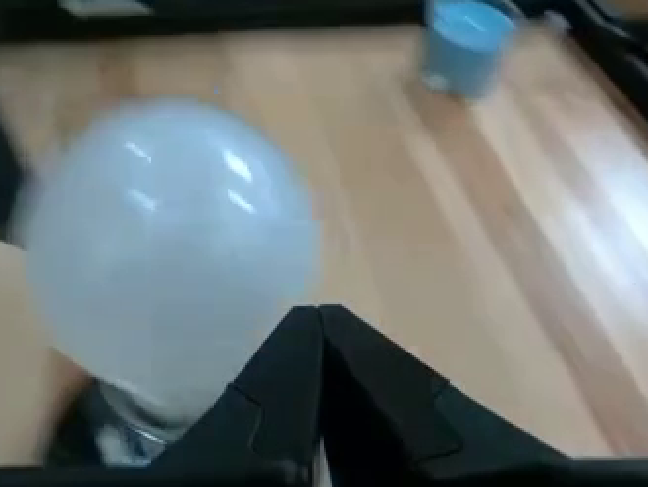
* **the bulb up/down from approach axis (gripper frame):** up 1.4 cm
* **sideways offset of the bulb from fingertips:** left 2.9 cm
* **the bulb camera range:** 11.6 cm
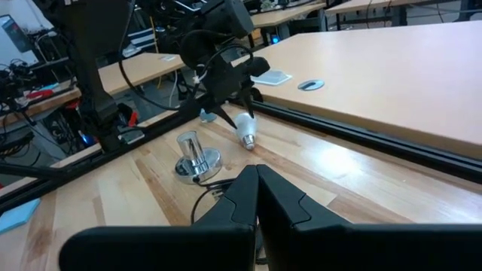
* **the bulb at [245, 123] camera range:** 54.1 cm
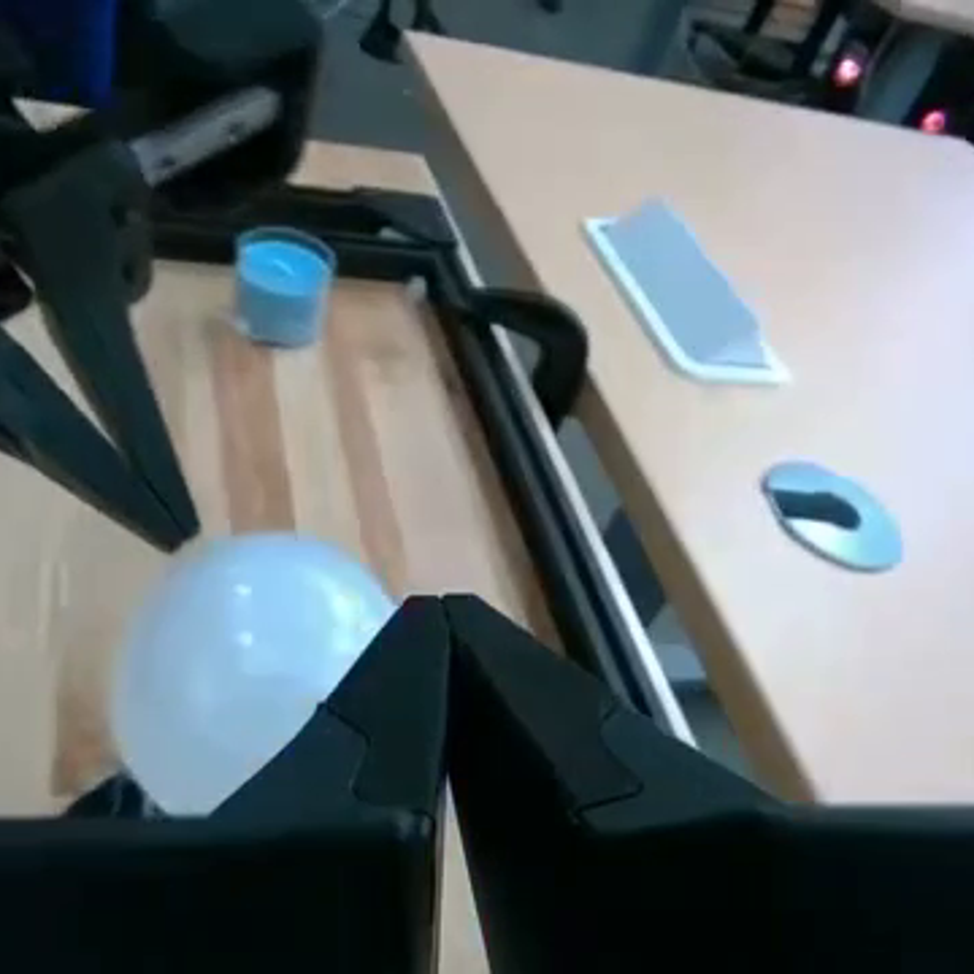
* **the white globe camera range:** 15.2 cm
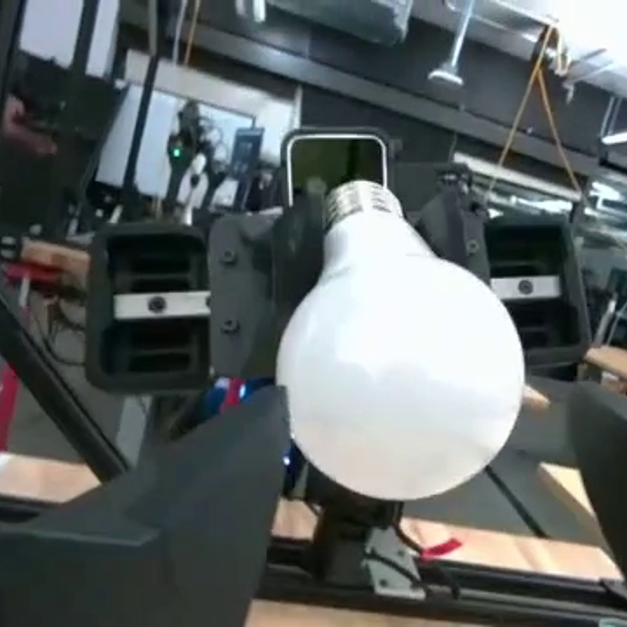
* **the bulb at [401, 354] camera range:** 11.6 cm
